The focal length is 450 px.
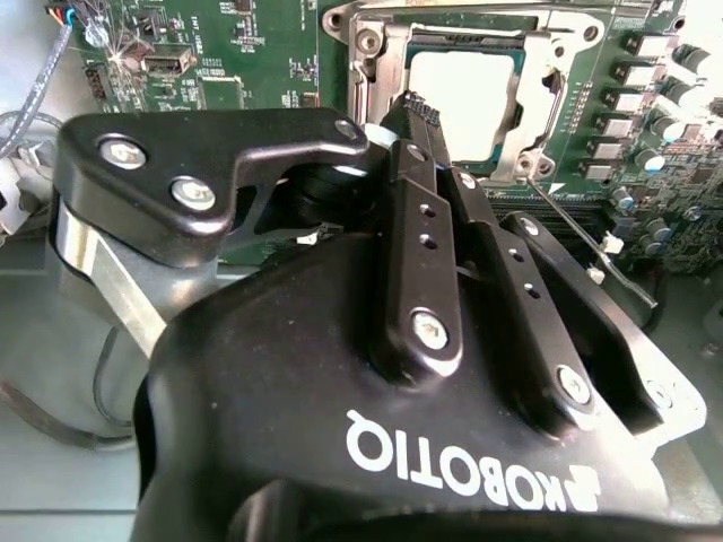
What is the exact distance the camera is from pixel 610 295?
0.234m

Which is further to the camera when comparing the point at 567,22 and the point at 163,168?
the point at 567,22

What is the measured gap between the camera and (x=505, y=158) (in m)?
0.185

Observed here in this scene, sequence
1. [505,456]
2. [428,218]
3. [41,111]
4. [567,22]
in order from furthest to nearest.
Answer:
[41,111] → [567,22] → [428,218] → [505,456]

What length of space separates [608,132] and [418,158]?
116 mm

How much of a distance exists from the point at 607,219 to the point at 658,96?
55 millimetres

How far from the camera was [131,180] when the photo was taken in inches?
2.58

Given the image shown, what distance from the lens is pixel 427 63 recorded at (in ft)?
0.533

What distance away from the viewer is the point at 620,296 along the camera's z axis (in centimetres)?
23.4

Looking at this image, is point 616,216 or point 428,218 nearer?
point 428,218

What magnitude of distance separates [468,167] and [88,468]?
0.188 meters

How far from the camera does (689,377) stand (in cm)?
19.8

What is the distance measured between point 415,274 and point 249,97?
13.8 cm

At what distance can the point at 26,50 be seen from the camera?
0.178 m

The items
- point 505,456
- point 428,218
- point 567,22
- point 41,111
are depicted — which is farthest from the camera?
point 41,111

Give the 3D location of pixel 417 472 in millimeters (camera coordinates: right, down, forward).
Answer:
(7, 24, 54)

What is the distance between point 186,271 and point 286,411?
1.25 inches

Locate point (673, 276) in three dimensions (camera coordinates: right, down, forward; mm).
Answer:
(174, 3, 246)

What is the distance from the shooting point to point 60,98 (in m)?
0.192

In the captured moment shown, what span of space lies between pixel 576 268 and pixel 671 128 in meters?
0.119

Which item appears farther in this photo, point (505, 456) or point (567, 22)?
point (567, 22)

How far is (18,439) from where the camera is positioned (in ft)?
0.536

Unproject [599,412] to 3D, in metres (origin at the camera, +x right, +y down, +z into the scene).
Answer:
(0.036, 0.022, 0.067)
